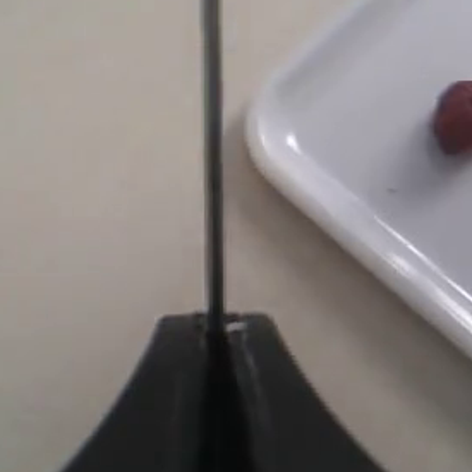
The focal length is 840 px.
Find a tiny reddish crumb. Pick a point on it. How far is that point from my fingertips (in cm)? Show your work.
Where the fingertips would meet: at (218, 377), depth ≈ 12.0 cm
Tiny reddish crumb: at (471, 114), depth ≈ 28.7 cm
Ahead = object depth - fingertip depth = 28.7 - 12.0 = 16.7 cm
Right of the fingertips ≈ 8.8 cm
Down from the fingertips ≈ -4.5 cm
Straight-line distance = √(ahead² + right² + down²) = √(16.7² + 8.8² + (-4.5)²) = 19.4 cm
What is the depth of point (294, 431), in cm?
8.5
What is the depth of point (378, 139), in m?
0.308
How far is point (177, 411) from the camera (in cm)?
8.9
